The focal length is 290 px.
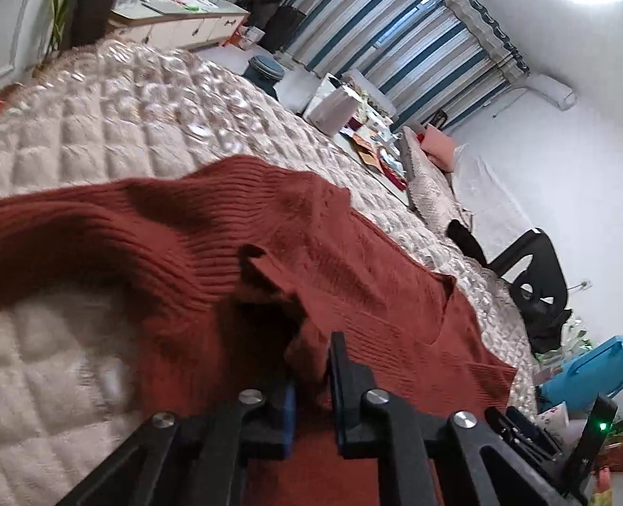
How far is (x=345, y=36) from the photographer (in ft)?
9.43

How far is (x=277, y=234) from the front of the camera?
16.9cm

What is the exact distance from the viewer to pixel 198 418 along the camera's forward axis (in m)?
0.07

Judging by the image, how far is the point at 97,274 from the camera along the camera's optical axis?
0.10 metres

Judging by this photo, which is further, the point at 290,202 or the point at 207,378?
the point at 290,202

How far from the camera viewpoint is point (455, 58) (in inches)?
112.46

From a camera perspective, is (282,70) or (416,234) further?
(282,70)

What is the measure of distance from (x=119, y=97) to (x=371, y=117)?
1707 mm

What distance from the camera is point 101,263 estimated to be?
9.2 cm

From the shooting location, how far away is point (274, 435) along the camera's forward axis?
0.06m

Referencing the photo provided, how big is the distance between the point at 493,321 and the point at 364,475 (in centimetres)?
41.5

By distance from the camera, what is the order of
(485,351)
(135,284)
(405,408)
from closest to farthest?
1. (405,408)
2. (135,284)
3. (485,351)

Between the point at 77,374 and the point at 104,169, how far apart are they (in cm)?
10.5

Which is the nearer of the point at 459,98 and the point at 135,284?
the point at 135,284

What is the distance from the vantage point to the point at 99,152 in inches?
4.84

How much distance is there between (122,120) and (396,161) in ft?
5.03

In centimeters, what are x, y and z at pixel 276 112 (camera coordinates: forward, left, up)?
(28.2, 3.8, 15.2)

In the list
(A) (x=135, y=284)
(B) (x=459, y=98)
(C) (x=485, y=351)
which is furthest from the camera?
(B) (x=459, y=98)

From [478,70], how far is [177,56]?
4272mm

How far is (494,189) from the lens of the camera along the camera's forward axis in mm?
2479

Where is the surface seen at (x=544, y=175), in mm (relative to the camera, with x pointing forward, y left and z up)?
(2103, -2322, 803)

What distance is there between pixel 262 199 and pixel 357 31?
3.88m

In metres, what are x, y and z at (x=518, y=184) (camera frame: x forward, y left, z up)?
(2.338, -2.127, 0.727)
